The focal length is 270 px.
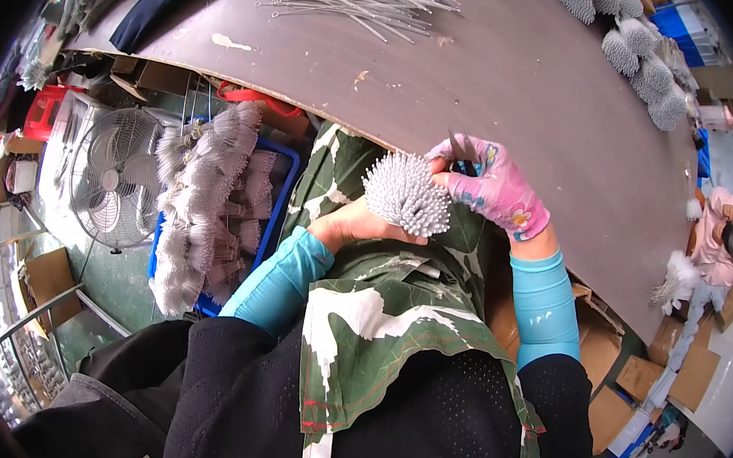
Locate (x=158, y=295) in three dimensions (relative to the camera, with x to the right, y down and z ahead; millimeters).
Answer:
(-565, 166, 550)

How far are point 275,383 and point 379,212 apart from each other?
0.598 feet

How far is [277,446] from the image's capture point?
0.405ft

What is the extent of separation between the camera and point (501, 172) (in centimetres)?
22.9

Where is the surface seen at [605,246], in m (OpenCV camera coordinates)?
(0.521, 0.025, 0.410)

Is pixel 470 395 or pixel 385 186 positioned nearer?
pixel 470 395

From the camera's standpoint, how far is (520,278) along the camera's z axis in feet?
0.90

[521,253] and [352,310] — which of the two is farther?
[521,253]

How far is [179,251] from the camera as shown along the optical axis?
0.57 m

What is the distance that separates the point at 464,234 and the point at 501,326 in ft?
0.84

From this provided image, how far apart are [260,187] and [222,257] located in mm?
239

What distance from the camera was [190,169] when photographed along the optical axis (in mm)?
530

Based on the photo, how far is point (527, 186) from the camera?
232mm

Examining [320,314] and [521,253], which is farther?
[521,253]

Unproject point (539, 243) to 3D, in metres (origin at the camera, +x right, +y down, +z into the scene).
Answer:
(0.180, 0.012, 0.239)

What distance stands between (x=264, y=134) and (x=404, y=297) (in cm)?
84.1

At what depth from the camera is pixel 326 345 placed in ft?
0.61

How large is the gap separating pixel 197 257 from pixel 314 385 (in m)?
0.61

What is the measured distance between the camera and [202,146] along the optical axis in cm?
52.2

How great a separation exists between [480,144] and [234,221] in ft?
2.36

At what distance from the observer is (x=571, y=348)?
234mm
